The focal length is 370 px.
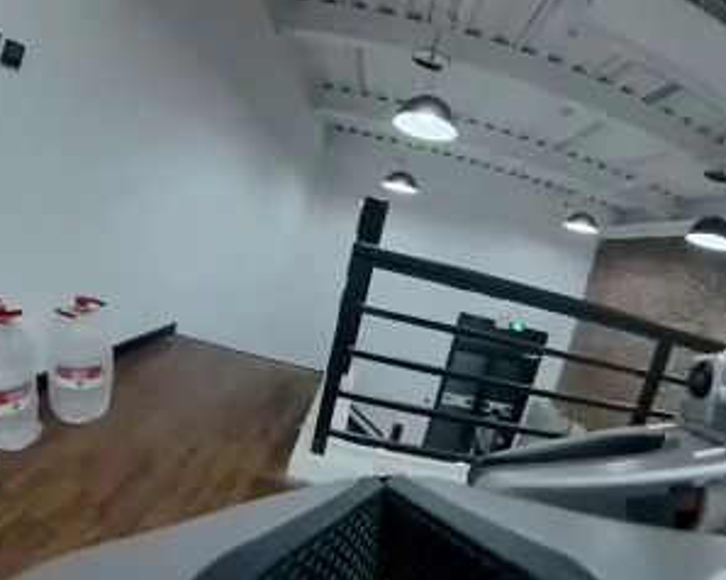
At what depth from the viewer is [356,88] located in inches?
177.46

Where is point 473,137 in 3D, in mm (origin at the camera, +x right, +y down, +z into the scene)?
(1486, -2071, 4675)

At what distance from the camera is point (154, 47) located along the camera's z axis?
5.179 feet

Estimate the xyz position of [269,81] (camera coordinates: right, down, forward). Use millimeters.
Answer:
(-866, -1916, 3101)

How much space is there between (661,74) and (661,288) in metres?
3.96

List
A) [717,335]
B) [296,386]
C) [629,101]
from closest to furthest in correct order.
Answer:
[296,386], [629,101], [717,335]

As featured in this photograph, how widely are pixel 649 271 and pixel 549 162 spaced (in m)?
2.49

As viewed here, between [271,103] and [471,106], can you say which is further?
[471,106]

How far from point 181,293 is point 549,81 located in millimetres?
3511

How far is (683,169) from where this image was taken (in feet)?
12.02

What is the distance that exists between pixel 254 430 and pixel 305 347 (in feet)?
16.18

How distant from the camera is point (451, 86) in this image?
12.569 feet

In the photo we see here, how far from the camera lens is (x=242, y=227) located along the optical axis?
3563mm

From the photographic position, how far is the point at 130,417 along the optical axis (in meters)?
1.47

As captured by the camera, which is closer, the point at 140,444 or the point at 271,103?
the point at 140,444

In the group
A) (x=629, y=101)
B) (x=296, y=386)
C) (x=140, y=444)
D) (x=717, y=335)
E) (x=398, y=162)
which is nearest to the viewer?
(x=140, y=444)

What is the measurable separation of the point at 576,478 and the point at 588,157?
5658 mm

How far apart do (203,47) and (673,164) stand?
16.875 feet

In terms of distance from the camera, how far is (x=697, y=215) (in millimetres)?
4265

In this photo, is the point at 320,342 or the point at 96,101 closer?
the point at 96,101

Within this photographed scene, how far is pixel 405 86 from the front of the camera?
412.3cm

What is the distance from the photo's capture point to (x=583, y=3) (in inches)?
76.35

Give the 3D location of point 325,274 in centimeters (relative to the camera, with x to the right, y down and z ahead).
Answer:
(-66.8, -28.4, 648.7)
